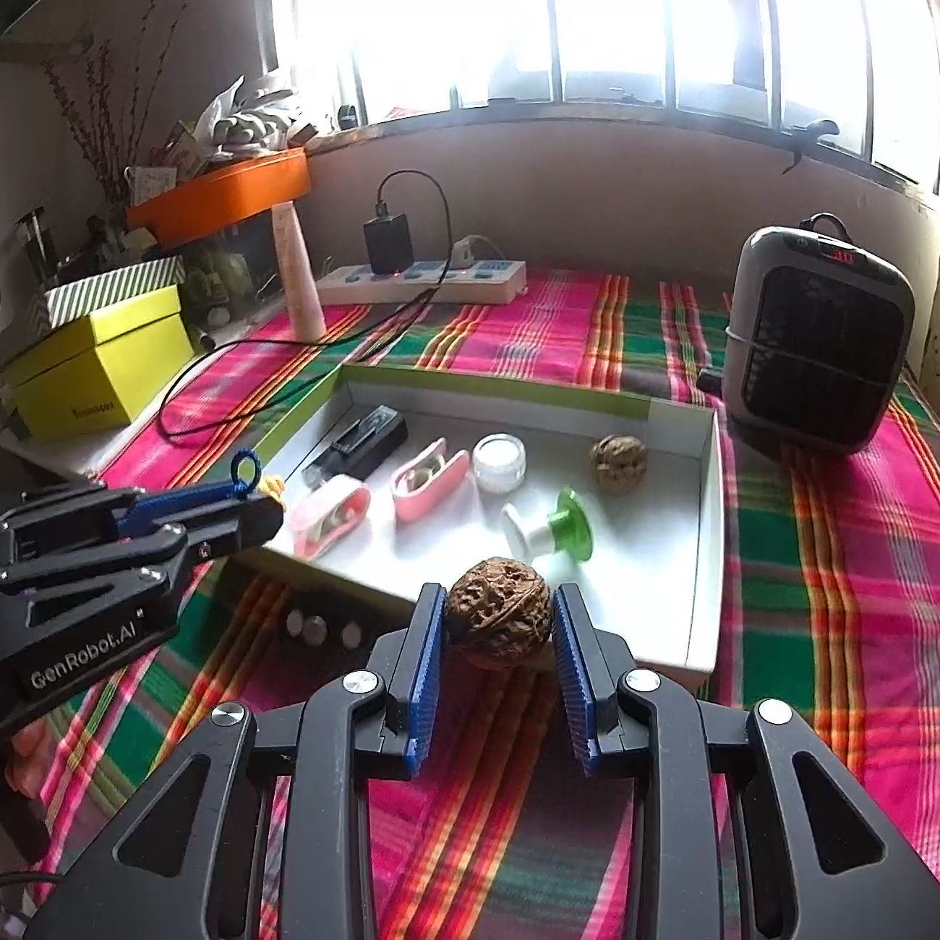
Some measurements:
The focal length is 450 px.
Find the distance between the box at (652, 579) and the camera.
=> 18.9 cm
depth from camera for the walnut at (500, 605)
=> 10.5 cm
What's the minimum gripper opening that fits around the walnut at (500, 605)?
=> 2.8 cm
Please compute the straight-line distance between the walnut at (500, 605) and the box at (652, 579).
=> 11.0 cm
